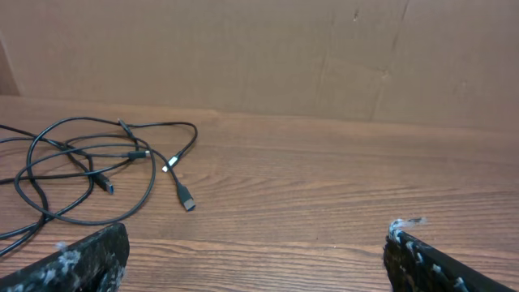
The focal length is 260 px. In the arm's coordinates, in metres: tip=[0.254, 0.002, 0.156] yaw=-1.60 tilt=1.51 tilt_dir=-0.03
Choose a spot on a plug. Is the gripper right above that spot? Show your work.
Plug: at (186, 199)
Spot straight below the gripper: below the picture
Error right in the picture ≈ -0.081 m
Error up in the picture ≈ 0.194 m
Picture right, in the arm's axes = (cos(yaw), sin(yaw)) = (cos(-1.60), sin(-1.60)) = (-0.029, -1.000)
Picture up, in the arm's axes = (-sin(yaw), cos(yaw)) = (1.000, -0.029)
Move = error right * picture right + error up * picture up = -0.081 * (-0.029, -1.000) + 0.194 * (1.000, -0.029) = (0.196, 0.075) m
Goal = tip + move = (0.254, 0.002) + (0.196, 0.075) = (0.450, 0.077) m
Length of the move = sqrt(0.196^2 + 0.075^2) = 0.210 m
Lined up (within 0.02 m)? 0.210 >= 0.02, so no
